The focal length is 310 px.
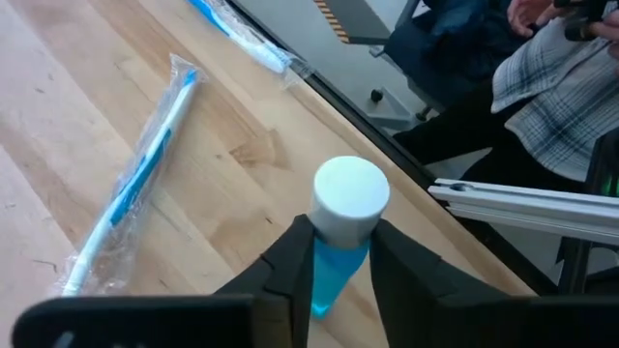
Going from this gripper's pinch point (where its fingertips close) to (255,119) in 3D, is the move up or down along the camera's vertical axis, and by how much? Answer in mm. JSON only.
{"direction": "up", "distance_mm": 58}

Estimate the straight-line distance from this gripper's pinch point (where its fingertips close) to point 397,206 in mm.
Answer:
111

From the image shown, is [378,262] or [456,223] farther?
[456,223]

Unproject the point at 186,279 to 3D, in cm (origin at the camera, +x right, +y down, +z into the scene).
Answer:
(-5.8, 4.7, 14.4)

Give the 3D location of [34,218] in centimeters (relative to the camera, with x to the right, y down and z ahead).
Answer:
(-12.3, 1.9, 13.7)

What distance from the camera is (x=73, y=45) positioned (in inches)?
7.78

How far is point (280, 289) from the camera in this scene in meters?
0.061

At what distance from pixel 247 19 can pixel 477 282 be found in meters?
0.278

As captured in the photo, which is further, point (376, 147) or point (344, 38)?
point (344, 38)

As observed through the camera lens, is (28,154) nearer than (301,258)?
No

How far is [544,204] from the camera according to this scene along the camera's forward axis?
18.2cm

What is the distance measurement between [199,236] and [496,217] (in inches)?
7.15

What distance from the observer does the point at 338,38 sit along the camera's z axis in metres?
2.083

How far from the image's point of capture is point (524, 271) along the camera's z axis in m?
0.215

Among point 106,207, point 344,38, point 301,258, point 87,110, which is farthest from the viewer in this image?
point 344,38

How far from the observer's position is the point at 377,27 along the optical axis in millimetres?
2334

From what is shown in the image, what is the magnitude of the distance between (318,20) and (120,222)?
88.99 inches

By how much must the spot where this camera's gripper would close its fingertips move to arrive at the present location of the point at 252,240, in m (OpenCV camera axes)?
(-0.041, 0.014, 0.055)

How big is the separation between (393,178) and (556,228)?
99mm

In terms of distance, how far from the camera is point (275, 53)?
240 millimetres

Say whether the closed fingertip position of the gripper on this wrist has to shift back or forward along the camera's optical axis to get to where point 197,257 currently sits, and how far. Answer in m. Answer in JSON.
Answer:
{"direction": "forward", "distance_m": 0.041}

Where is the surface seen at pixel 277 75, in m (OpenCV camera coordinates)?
(-0.028, -0.079, 0.244)

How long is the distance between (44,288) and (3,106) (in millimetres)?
104

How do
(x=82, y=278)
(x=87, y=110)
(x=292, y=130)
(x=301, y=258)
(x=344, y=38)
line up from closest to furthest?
1. (x=301, y=258)
2. (x=82, y=278)
3. (x=87, y=110)
4. (x=292, y=130)
5. (x=344, y=38)

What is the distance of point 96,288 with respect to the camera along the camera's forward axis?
0.420 ft

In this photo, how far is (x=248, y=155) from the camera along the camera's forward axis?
0.194 metres

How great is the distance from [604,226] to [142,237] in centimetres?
23.8
